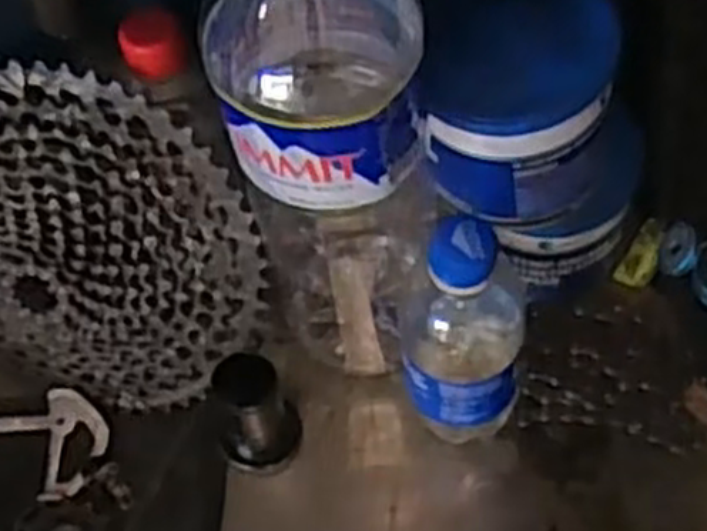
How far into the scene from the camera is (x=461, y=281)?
47.8 centimetres

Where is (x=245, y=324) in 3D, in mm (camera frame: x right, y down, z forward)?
(-55, 31, 579)

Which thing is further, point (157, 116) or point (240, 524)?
point (240, 524)

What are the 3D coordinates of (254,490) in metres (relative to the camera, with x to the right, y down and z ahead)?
(-0.053, 0.123, 0.600)

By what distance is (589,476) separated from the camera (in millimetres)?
584

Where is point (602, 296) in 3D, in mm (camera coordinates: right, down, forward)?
(148, 18, 636)

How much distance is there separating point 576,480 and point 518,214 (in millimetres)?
152

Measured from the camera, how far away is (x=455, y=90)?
513 mm

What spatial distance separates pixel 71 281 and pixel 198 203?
0.071 meters

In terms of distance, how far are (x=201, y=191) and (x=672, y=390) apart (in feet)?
0.905

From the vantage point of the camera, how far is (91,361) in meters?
0.593

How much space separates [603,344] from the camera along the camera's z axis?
613 millimetres

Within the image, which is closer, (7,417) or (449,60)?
(449,60)

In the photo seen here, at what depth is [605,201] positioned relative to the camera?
0.582m

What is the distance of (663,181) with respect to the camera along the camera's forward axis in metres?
0.588

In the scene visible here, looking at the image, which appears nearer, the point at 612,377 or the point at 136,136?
the point at 136,136

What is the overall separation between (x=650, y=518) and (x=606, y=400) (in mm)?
70

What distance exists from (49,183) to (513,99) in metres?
0.225

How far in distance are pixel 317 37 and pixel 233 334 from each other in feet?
0.674

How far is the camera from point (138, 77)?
539 mm

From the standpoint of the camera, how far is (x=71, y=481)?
608 mm
